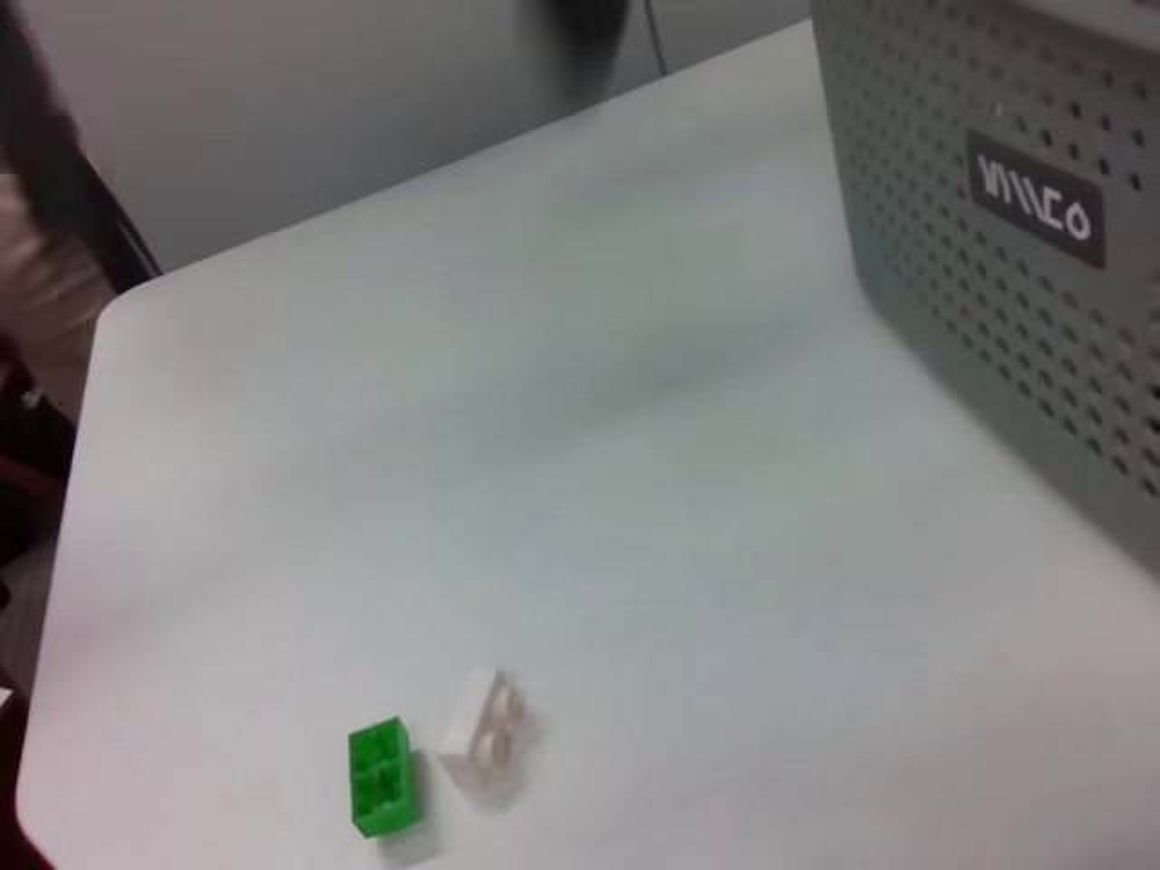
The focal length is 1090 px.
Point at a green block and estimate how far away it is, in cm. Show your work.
Position in the image: (385, 796)
Opposite edges: (374, 725), (388, 832)
Apparent span = √((388 - 374)² + (832 - 725)²) = 108 px
Physical span ≈ 3.2 cm
Depth = focal length · physical span / apparent span = 1090 · 3.2 / 108 = 32.3 cm
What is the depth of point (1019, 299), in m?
0.311
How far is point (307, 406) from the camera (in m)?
0.514
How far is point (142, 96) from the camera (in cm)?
73.0
